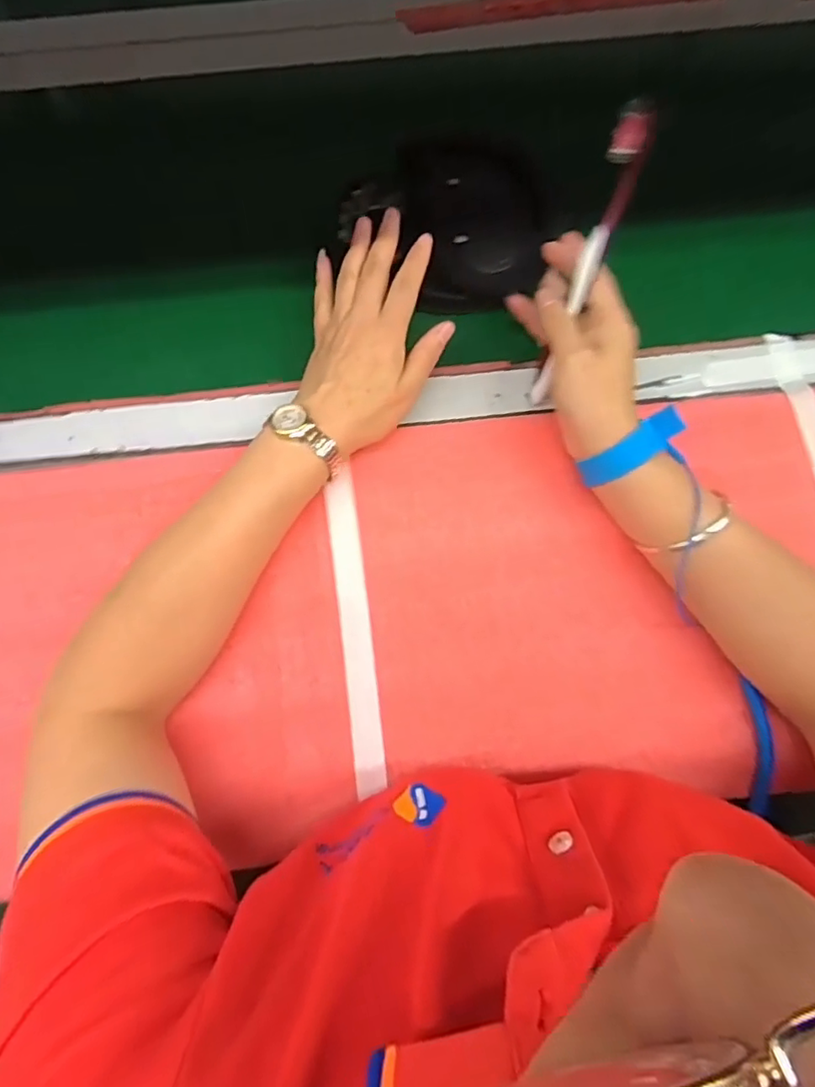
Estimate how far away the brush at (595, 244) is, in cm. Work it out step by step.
Edges: (645, 99), (544, 402)
Actual size parallel to the image plane ≈ 20.5 cm
Size in pixels = √((645 − 544)² + (402 − 99)²) = 319 px
Focal length ≈ 570 px
Distance from the camera = focal length × actual size ÷ size in pixels = 570 × 20.5 ÷ 319 = 36.6 cm
